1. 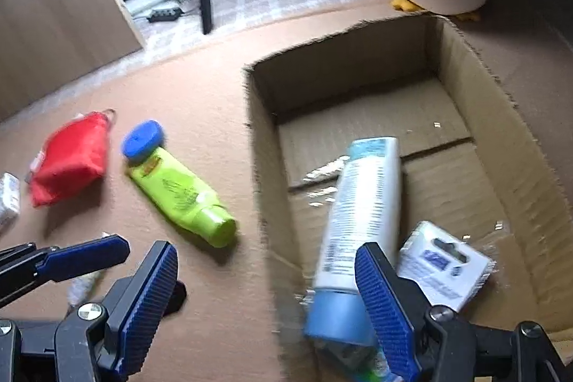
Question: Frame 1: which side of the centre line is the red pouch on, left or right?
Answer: Left

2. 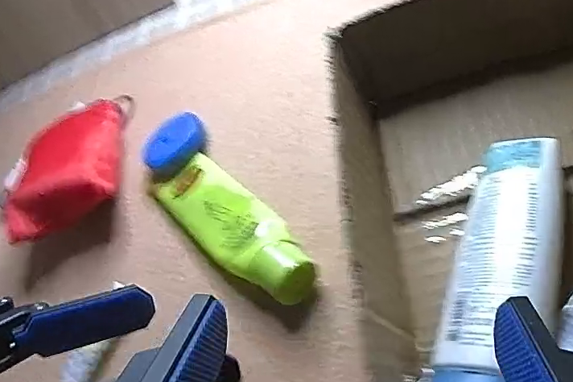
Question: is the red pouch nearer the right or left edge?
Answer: Left

